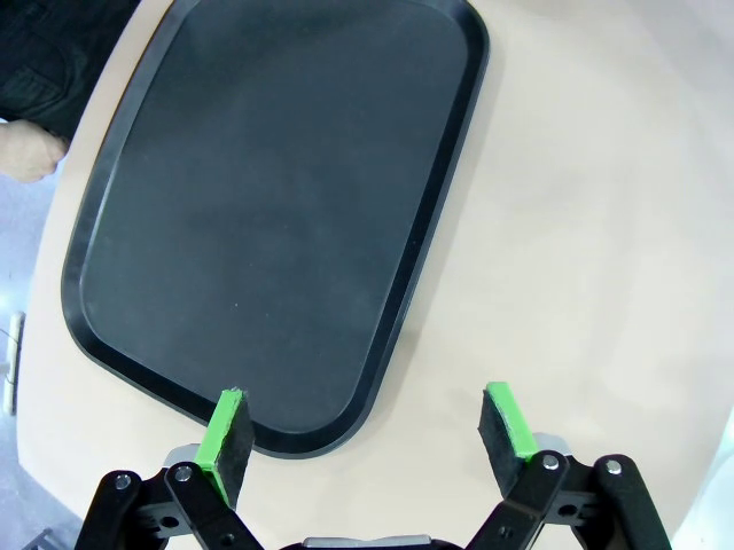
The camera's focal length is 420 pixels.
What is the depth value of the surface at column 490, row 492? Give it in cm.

24.3 centimetres

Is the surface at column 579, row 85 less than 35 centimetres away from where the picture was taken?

yes

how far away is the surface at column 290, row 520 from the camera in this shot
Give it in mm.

259 millimetres

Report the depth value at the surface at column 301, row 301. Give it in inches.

10.2 inches

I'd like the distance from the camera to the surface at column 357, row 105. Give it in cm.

25.9 centimetres

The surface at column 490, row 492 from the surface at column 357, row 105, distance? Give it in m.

0.271 metres

